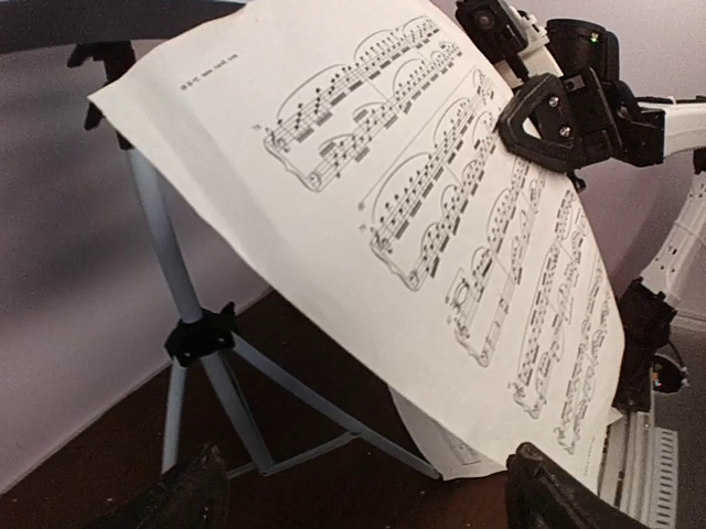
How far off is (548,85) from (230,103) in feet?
0.623

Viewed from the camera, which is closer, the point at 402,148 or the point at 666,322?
the point at 402,148

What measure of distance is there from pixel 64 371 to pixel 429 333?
649mm

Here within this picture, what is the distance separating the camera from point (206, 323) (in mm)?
280

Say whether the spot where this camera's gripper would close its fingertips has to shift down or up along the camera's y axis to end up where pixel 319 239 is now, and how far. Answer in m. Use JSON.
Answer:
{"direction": "up", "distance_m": 0.065}

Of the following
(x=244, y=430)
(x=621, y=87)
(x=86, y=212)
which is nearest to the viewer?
(x=621, y=87)

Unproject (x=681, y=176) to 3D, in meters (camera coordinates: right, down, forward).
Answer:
(0.583, -0.181, 0.491)

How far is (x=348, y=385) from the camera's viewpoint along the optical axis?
56.3 centimetres

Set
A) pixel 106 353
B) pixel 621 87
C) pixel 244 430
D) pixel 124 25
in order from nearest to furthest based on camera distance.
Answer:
1. pixel 124 25
2. pixel 621 87
3. pixel 244 430
4. pixel 106 353

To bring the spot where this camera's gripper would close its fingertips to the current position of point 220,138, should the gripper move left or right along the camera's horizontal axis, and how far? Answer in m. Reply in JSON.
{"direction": "left", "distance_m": 0.047}

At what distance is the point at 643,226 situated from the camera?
57.4 centimetres

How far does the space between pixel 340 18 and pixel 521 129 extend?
110 millimetres

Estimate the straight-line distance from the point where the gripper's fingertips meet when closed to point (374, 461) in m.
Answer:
0.389

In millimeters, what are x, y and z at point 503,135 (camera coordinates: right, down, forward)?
(74, -74, 177)

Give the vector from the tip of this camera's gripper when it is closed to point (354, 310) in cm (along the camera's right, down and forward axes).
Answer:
(-0.4, -4.1, 2.9)

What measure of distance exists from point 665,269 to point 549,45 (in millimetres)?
349

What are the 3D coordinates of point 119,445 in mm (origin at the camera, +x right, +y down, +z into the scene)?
(-388, 272, 465)

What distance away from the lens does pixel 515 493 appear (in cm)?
8.5

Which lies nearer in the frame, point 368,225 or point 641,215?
point 368,225

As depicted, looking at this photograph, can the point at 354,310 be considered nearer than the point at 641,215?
Yes

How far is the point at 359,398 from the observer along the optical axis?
0.537 meters

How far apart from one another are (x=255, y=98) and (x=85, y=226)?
0.561 m

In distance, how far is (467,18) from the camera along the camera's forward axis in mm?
210

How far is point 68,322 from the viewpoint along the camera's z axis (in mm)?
483

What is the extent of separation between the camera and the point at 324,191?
0.412 ft

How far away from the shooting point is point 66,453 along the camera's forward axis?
0.440 meters

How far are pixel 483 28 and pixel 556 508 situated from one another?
10.68 inches
